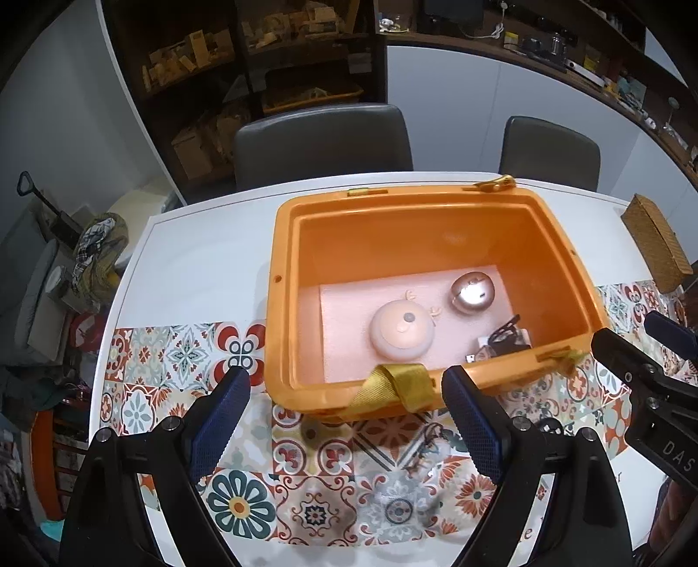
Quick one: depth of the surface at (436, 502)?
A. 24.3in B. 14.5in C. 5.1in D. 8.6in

D

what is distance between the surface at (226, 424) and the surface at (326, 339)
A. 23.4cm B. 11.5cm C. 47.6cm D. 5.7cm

A

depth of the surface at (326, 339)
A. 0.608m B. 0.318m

B

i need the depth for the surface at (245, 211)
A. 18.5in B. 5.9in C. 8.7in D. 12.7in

A

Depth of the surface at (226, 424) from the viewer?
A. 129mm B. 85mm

B

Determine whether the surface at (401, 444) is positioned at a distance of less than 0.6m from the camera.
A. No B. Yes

B

